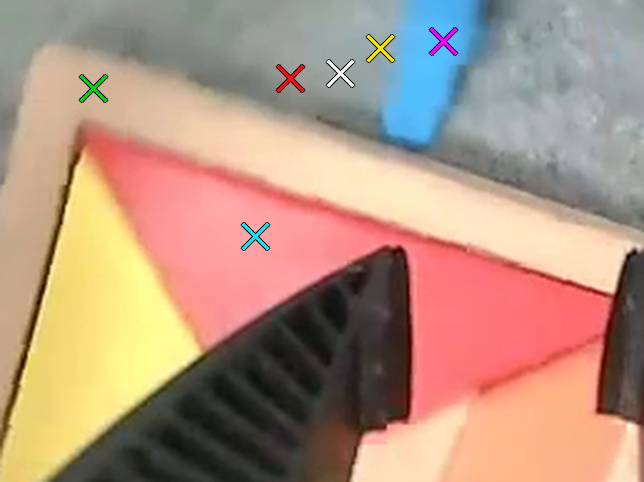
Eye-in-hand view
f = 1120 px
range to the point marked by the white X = 7 inches
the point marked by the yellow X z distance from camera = 7 inches
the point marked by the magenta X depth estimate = 7 inches
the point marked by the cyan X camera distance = 8 inches
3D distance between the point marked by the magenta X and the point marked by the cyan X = 2 inches
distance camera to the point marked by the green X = 7 inches
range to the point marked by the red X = 8 inches
